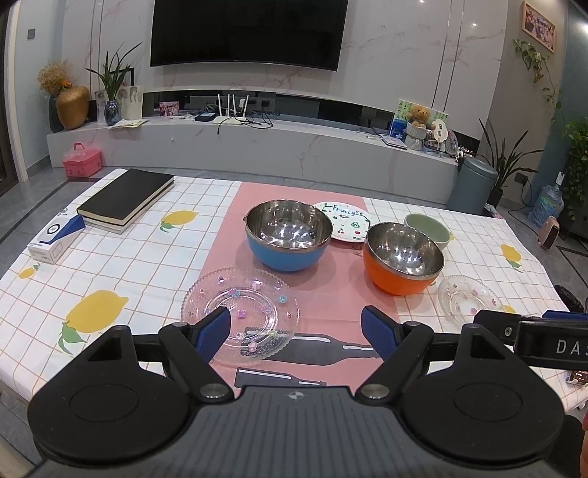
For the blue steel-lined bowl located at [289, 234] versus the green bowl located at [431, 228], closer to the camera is the blue steel-lined bowl.
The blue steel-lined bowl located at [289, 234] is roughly 4.8 inches across.
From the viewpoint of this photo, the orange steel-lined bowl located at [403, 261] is 16.6 inches away.
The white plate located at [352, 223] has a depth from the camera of 21.9 inches.
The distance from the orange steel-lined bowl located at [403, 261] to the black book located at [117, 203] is 22.1 inches.
